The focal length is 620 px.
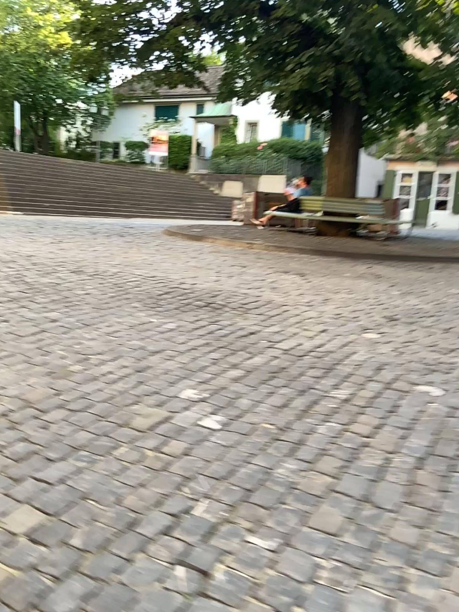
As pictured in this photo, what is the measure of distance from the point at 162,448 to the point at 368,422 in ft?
3.67

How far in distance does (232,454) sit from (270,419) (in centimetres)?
46

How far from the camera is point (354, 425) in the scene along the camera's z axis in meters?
3.13

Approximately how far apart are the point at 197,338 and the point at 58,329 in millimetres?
968

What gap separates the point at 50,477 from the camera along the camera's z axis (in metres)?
2.35

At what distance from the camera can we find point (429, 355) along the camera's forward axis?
4.43 metres

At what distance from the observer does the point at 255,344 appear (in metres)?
4.37

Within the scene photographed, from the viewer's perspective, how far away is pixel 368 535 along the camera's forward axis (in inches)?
86.2

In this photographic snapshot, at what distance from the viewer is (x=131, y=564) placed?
6.27 ft

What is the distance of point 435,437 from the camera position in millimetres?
3058

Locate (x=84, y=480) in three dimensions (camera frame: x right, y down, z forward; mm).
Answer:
(-557, 671, 2363)

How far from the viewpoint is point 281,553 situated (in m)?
2.04

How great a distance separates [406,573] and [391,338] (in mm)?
2931

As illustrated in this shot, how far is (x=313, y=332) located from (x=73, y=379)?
2.07 m

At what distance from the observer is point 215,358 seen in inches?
157

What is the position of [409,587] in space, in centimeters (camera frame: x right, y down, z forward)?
(56, 88, 193)

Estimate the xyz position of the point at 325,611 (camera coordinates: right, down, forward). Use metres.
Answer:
(0.28, 0.88, 1.79)

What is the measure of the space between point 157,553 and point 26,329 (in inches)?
102
